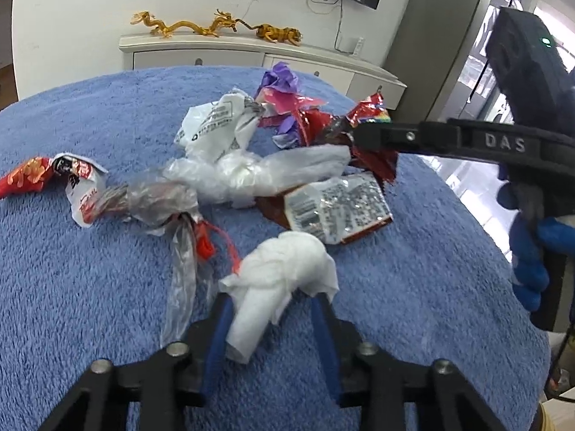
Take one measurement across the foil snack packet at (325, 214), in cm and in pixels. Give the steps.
True size ≈ 4.0 cm
Edge pixels: (317, 182), (333, 244)
Size in pixels = √((333 - 317)² + (244 - 182)²) = 64 px
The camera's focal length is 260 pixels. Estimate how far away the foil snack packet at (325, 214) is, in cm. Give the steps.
Depth = focal length × true size / size in pixels = 260 × 4.0 / 64 = 16.2 cm
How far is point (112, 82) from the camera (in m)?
0.276
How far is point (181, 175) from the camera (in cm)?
14.2
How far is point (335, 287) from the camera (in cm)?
14.1
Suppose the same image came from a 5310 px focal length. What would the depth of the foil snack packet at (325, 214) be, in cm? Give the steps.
Depth = focal length × true size / size in pixels = 5310 × 4.0 / 64 = 331.9 cm
